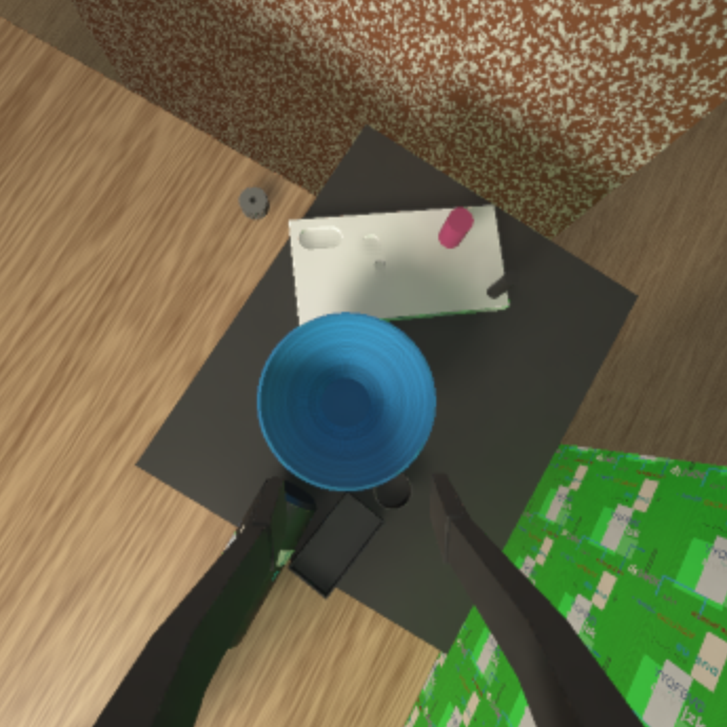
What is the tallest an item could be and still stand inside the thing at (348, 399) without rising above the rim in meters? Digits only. 0.071
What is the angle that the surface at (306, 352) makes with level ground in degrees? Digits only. 58
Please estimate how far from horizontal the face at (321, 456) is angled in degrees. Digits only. 57
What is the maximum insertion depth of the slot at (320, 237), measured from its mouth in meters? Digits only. 0.006
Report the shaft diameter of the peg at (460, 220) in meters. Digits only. 0.025
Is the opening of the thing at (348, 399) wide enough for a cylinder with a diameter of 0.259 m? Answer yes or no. no
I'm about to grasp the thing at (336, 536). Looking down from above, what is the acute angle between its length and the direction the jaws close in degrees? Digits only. 49
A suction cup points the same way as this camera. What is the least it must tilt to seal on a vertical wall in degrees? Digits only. 81
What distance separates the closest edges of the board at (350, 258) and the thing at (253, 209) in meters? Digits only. 0.026
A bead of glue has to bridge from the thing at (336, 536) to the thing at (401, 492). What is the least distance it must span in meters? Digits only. 0.011
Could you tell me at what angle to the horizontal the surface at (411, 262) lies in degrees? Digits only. 0
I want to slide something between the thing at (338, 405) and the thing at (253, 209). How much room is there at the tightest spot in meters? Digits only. 0.150
